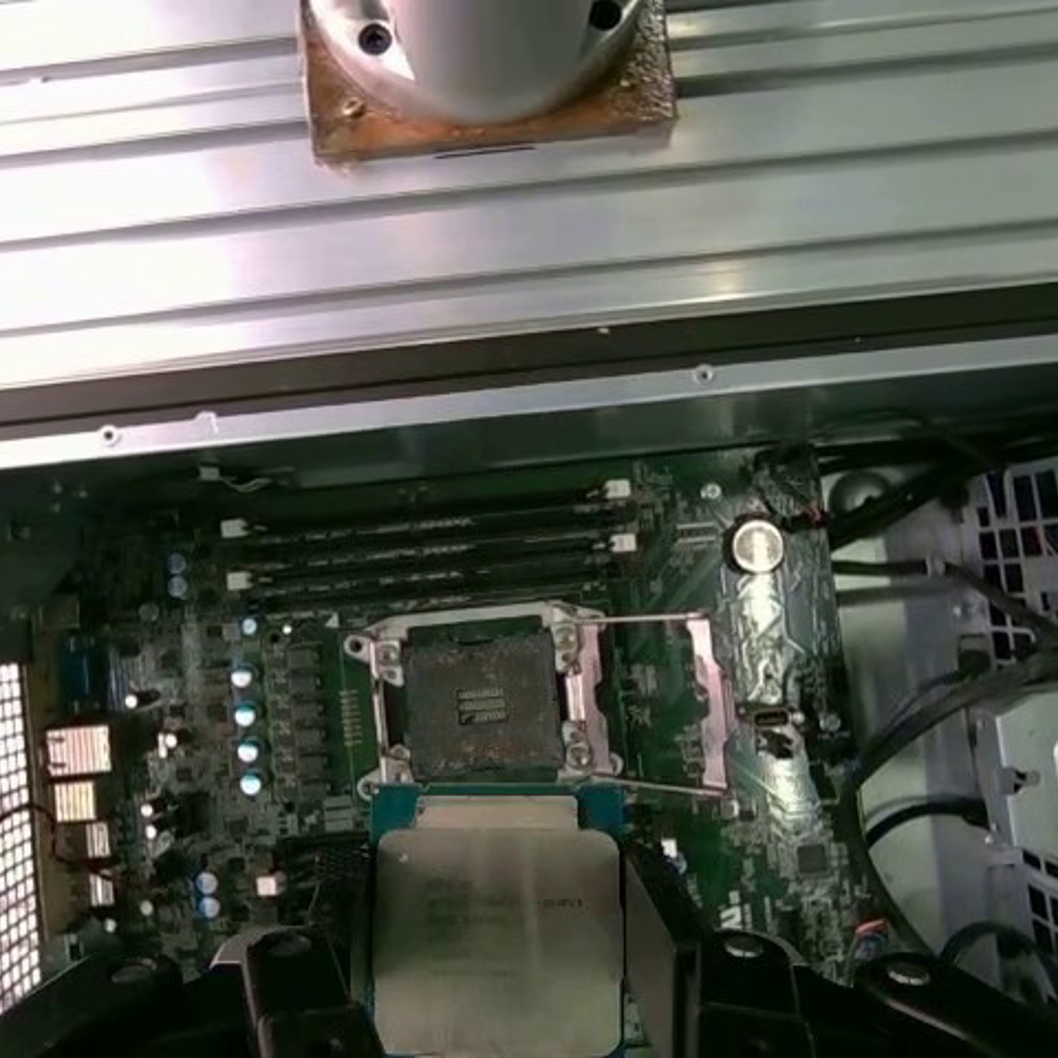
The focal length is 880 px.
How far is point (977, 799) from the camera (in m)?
0.348
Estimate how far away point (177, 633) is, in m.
0.347
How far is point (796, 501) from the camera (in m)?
0.344
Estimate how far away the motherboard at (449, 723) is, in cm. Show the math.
True size ≈ 30.0 cm
Edges: (47, 734), (842, 713)
Size in pixels = √((842 − 47)² + (734 − 713)²) = 795 px
Distance = focal length × true size ÷ size in pixels = 880 × 30.0 ÷ 795 = 33.2 cm
